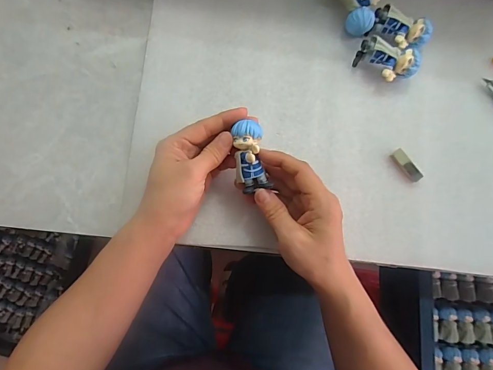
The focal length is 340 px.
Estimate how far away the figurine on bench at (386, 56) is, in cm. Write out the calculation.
Endpoints: (357, 51), (417, 71)
Actual size ≈ 6.6 cm
Apparent size = √((417 − 357)² + (71 − 51)²) = 63 px
Distance from the camera = focal length × actual size / apparent size = 340 × 6.6 / 63 = 35.6 cm
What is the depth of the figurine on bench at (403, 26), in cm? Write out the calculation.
Endpoints: (375, 15), (430, 37)
Actual size ≈ 6.3 cm
Apparent size = √((430 − 375)² + (37 − 15)²) = 59 px
Distance from the camera = focal length × actual size / apparent size = 340 × 6.3 / 59 = 36.3 cm
